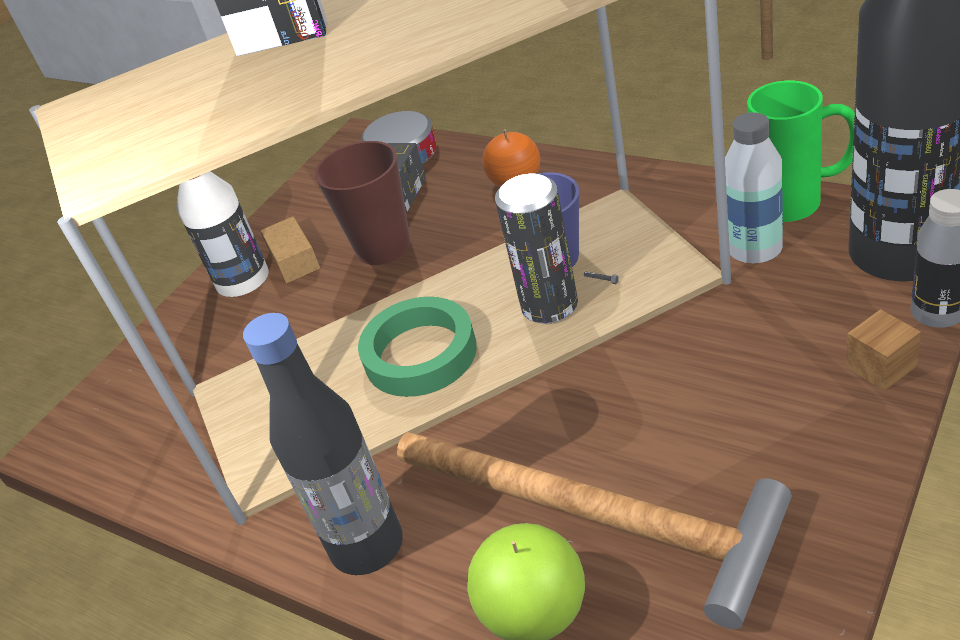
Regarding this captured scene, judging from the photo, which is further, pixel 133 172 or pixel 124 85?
pixel 124 85

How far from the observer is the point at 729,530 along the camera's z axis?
2.345ft

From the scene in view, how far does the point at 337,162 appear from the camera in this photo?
3.431 ft

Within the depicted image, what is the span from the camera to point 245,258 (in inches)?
41.37

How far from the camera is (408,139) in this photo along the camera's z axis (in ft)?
3.823

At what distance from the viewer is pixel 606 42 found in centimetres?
94.8

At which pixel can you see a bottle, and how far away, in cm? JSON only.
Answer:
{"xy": [221, 235], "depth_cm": 102.2}

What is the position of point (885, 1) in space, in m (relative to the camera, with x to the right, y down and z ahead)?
(0.297, -0.233, 0.752)

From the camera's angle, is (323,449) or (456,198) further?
(456,198)

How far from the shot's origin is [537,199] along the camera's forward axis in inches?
33.33

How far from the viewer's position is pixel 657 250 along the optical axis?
38.47 inches

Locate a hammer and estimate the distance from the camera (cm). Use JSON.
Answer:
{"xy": [631, 516], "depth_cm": 74.2}

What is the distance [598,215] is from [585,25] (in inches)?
77.15

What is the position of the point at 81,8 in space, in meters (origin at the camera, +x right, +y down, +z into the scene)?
(-1.158, -0.905, 2.987)

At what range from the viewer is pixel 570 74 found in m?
2.672

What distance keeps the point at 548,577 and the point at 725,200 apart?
0.376 metres

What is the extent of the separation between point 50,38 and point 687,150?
6.698 ft

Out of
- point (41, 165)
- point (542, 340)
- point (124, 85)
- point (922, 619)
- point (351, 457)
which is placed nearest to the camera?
point (351, 457)

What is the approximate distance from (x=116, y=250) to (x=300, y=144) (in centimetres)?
188.5
